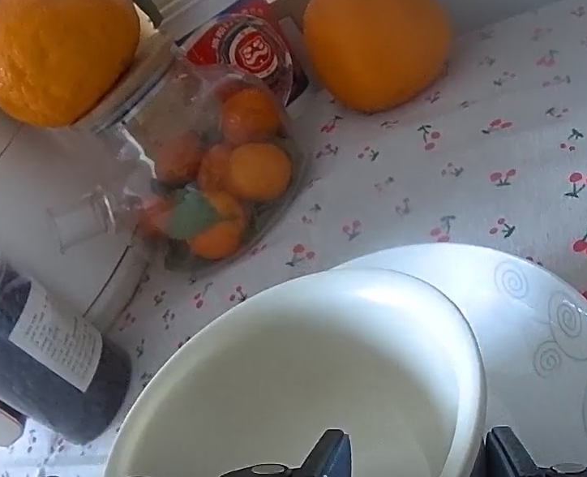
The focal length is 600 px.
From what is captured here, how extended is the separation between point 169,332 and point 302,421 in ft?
0.668

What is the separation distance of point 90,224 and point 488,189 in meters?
0.229

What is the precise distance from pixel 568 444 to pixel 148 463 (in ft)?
0.385

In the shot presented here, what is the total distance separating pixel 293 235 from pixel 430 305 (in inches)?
8.40

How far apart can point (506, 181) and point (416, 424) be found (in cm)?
17.2

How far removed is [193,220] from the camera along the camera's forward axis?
0.359 metres

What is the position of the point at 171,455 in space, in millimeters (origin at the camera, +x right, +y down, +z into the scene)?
(-37, 61, 166)

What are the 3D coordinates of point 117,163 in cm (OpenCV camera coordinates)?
(-10.8, -4.6, 35.7)

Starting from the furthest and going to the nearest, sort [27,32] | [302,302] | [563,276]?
1. [27,32]
2. [563,276]
3. [302,302]

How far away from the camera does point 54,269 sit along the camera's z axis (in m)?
0.368

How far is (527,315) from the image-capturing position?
172 mm

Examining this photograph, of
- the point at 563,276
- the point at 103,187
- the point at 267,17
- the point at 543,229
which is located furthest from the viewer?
the point at 267,17

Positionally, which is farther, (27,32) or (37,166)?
(37,166)

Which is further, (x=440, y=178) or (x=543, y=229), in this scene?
(x=440, y=178)

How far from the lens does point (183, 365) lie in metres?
0.174

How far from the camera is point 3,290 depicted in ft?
1.010

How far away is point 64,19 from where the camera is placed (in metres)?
0.290

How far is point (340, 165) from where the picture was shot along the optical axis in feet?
1.211

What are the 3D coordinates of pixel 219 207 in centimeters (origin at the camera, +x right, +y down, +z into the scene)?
(-4.4, -1.9, 35.5)

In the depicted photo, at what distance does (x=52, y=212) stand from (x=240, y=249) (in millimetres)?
119

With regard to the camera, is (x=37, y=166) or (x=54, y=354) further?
(x=37, y=166)

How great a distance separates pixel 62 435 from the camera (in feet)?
1.154

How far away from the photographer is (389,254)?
22.5 centimetres
